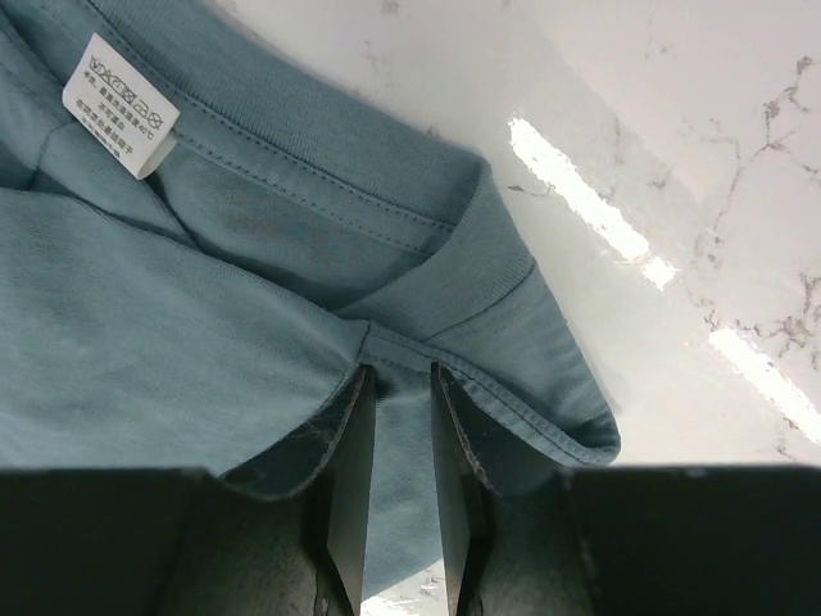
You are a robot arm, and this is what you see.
Question: How far is the white label at (x=107, y=95) from where the fingertips are?
Answer: 103 millimetres.

Question: How far is the cloth at (x=189, y=308) from where the fingertips are?
Answer: 64 millimetres.

